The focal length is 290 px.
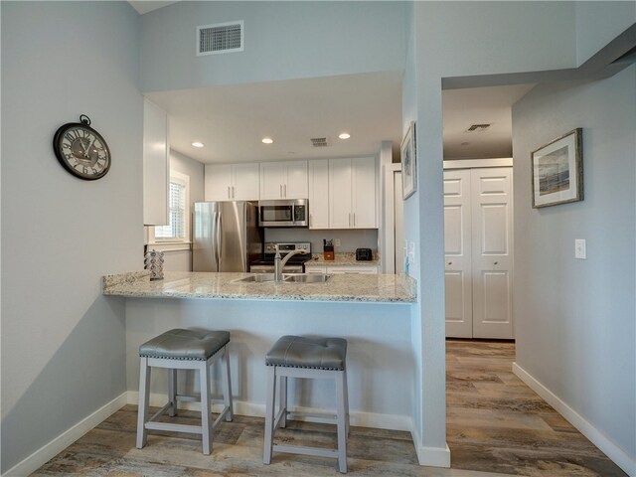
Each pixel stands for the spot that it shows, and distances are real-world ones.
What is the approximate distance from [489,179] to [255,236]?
9.64 ft

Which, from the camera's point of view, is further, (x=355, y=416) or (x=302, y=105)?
(x=302, y=105)

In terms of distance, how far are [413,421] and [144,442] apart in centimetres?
155

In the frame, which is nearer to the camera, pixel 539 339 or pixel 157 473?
pixel 157 473

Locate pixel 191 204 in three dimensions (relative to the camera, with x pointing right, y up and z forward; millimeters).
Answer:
(-1671, 452, 3885)

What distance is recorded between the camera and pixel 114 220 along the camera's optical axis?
6.61 feet

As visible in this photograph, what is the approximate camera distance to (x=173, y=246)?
359 centimetres

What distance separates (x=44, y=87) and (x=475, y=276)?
3.85m

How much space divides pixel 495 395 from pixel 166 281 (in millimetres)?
2643

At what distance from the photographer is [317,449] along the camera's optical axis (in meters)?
1.46

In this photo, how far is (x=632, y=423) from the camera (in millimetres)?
1473

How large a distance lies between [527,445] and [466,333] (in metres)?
1.76

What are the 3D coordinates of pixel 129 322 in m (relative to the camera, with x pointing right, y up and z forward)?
(-1.35, -0.60, 2.11)

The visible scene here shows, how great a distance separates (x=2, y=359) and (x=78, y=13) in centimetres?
193

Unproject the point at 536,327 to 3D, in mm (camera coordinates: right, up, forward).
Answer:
(1698, -692, 2293)

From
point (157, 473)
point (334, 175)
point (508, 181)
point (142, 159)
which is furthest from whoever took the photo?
point (334, 175)

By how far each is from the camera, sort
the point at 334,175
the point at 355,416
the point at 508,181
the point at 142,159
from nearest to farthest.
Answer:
the point at 355,416 < the point at 142,159 < the point at 508,181 < the point at 334,175

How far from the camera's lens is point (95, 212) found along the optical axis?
1868 millimetres

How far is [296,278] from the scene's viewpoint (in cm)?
268

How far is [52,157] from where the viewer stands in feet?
5.27

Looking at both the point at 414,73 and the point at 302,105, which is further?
the point at 302,105

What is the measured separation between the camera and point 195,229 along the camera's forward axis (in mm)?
3895

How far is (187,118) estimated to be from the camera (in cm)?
263
